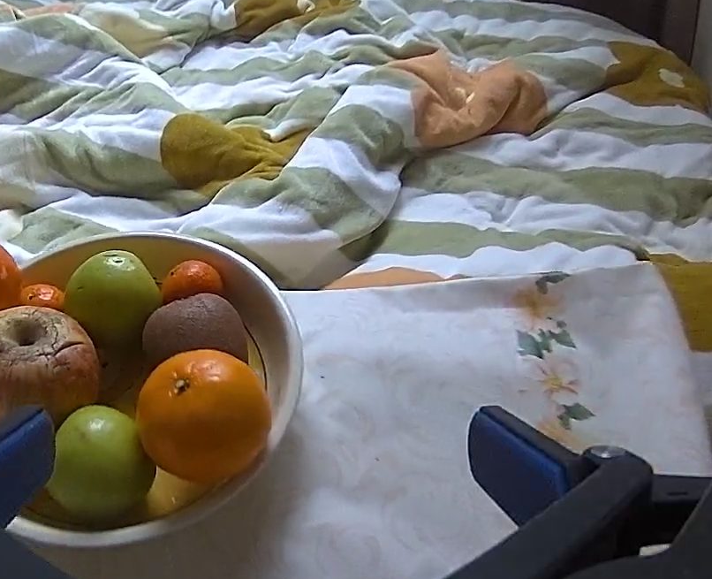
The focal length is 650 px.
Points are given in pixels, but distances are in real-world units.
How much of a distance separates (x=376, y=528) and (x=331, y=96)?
66.8 cm

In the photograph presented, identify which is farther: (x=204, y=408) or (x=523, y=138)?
(x=523, y=138)

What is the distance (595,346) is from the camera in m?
0.362

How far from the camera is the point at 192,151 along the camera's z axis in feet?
2.349

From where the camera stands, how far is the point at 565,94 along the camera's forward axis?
87.0 cm

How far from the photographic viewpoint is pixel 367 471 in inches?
12.10

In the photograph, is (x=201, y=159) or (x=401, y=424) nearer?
(x=401, y=424)

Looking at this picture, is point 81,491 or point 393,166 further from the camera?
point 393,166

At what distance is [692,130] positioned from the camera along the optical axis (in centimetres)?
81.4

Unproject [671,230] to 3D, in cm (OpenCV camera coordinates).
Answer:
(37.1, -6.4, 70.4)

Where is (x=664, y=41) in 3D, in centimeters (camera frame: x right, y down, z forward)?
(64.9, -48.7, 117.6)

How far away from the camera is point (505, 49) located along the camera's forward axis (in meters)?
0.983

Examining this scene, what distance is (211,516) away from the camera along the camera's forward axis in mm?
287

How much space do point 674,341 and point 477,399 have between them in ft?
0.409

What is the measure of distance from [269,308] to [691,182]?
0.627 metres

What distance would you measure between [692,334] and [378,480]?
33.9 cm

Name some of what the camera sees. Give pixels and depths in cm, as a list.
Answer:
- cream ceramic bowl (287, 333): 32.2 cm

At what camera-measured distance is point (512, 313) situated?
15.12 inches
